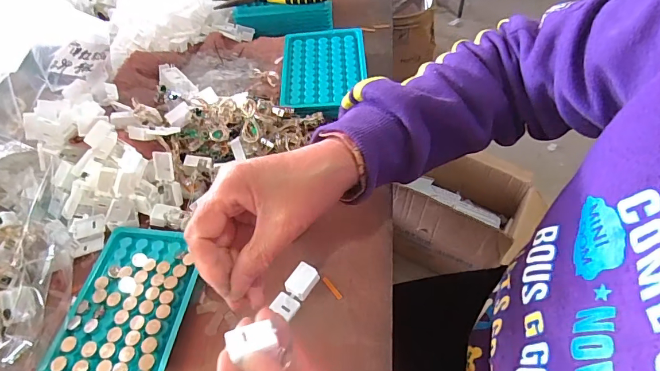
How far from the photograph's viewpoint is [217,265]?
23.7 centimetres

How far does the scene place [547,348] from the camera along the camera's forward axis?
0.237 meters

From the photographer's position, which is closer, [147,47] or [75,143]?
[75,143]

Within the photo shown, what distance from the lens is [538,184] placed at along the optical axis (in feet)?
3.472

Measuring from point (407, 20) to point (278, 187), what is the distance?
1.247m

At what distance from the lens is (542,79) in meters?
0.304

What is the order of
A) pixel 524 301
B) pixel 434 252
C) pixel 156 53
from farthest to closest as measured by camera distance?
pixel 434 252
pixel 156 53
pixel 524 301

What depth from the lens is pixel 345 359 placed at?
0.913 feet

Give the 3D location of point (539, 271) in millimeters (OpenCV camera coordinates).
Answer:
(136, 56, 268)

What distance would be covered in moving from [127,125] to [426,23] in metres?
1.202

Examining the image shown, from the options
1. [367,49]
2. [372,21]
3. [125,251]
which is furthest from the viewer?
[372,21]

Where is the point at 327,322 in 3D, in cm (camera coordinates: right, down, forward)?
(-0.3, 10.4, 29.9)

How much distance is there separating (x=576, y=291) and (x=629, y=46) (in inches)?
5.74

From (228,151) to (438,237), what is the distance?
709mm

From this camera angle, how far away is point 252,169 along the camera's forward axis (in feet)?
0.793

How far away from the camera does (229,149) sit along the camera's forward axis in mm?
378

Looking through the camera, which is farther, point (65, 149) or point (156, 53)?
point (156, 53)

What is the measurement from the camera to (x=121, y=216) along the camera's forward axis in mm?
358

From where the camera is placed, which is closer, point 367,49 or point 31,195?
point 31,195

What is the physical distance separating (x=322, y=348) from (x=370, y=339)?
36mm

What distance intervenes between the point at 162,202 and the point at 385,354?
0.241 metres

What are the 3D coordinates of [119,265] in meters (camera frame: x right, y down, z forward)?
(-0.184, 0.070, 0.334)

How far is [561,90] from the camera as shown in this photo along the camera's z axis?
29.3 cm
